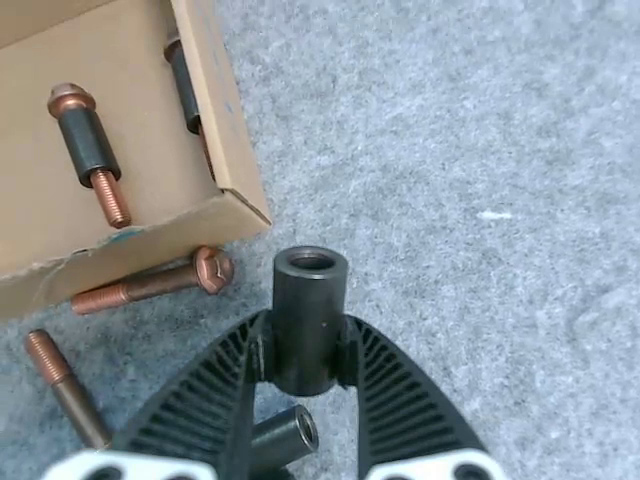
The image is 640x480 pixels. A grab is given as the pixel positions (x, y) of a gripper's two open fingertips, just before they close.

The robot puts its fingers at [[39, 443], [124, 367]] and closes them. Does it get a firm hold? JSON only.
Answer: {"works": true}

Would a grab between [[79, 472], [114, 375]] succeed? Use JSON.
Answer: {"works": true}

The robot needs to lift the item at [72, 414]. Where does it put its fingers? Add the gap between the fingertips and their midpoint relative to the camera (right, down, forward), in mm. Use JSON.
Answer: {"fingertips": [[35, 414], [103, 357]], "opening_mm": 40, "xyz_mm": [-116, 64, 199]}

